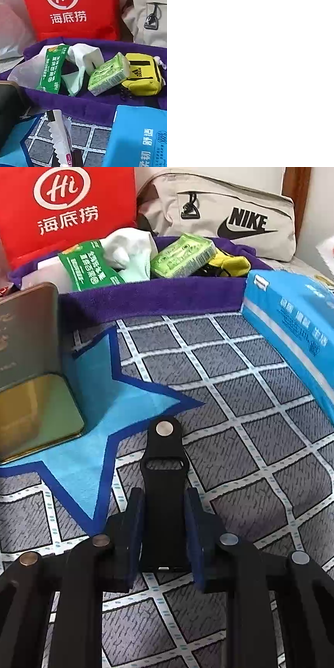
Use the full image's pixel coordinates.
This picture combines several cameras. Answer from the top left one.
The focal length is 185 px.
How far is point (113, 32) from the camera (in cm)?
41.1
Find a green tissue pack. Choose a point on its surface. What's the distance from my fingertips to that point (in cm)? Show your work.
Where the fingertips would meet: pixel (68, 158), depth ≈ 12.9 cm
Green tissue pack: pixel (108, 74), depth ≈ 29.1 cm
Ahead = object depth - fingertip depth = 29.1 - 12.9 = 16.2 cm
Right of the fingertips ≈ 6.6 cm
Down from the fingertips ≈ -9.0 cm
Distance = sqrt(ahead^2 + right^2 + down^2) = sqrt(16.2^2 + 6.6^2 + (-9.0)^2) = 19.7 cm
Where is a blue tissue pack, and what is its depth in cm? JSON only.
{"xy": [147, 155], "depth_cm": 16.6}
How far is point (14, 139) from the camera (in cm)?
29.6
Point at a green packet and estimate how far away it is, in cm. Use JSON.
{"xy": [53, 70], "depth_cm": 35.0}
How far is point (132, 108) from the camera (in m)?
0.216
